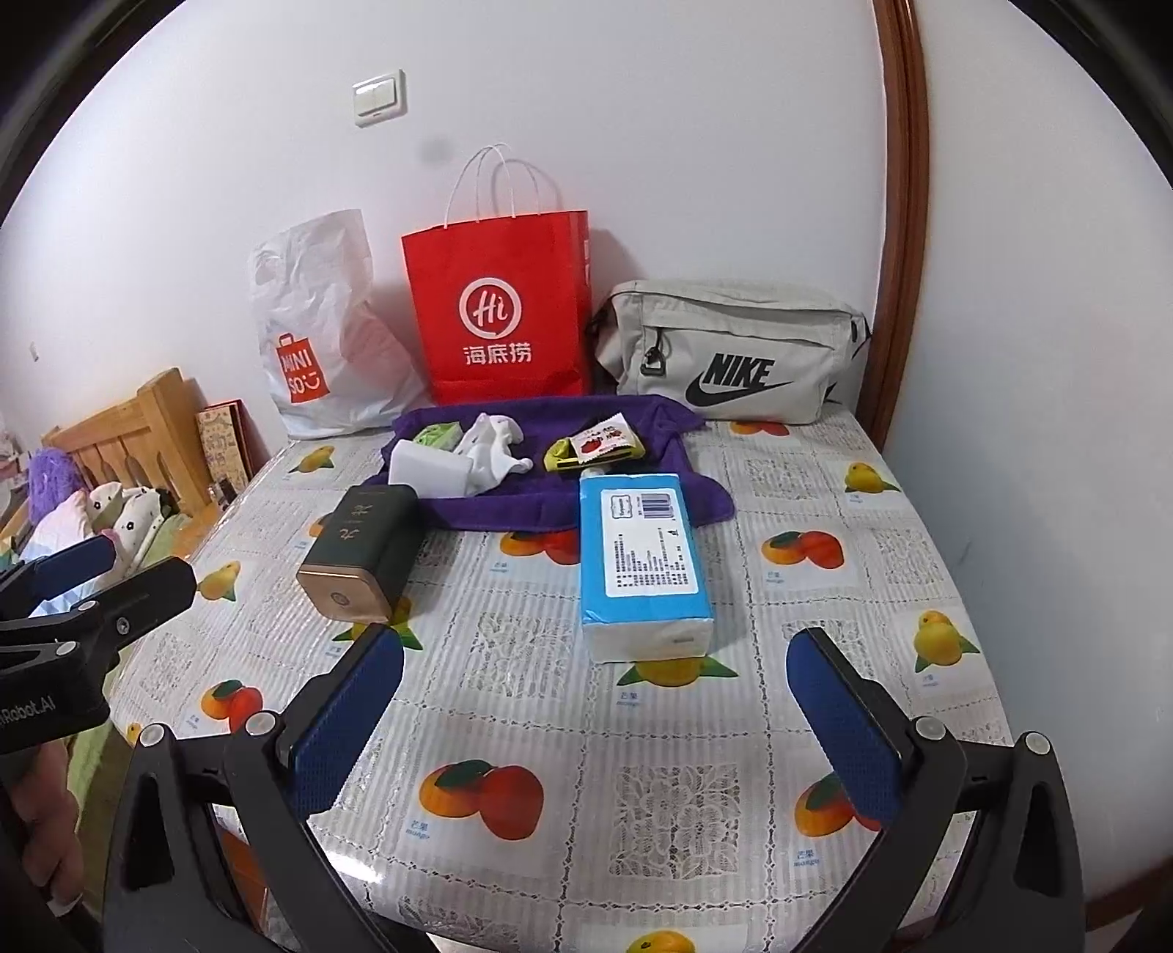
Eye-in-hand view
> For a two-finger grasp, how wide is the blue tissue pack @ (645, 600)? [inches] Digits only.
3.4
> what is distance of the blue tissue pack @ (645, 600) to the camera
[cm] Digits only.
29.9
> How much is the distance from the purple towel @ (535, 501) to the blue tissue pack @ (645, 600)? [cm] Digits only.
16.5
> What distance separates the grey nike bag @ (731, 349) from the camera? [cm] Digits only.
53.8
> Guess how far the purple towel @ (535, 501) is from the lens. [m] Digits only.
0.420
